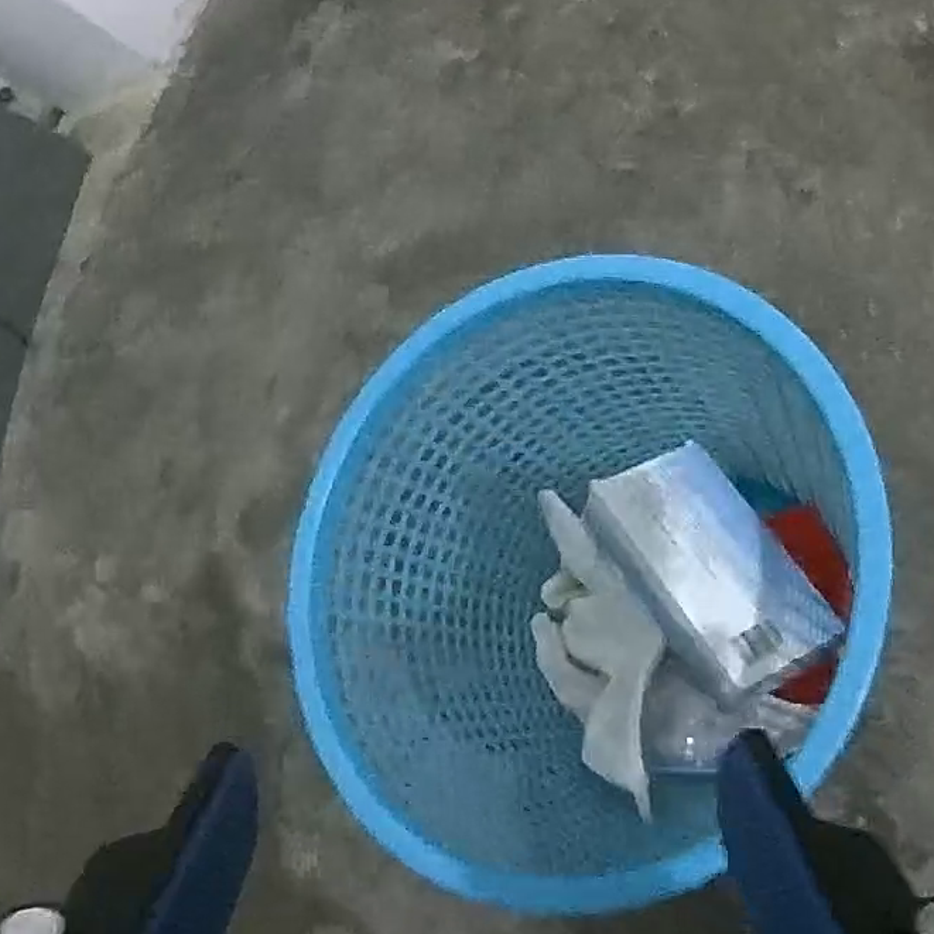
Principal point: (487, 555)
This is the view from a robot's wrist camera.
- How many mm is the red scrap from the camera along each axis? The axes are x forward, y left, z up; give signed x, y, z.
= (425, -173, -7)
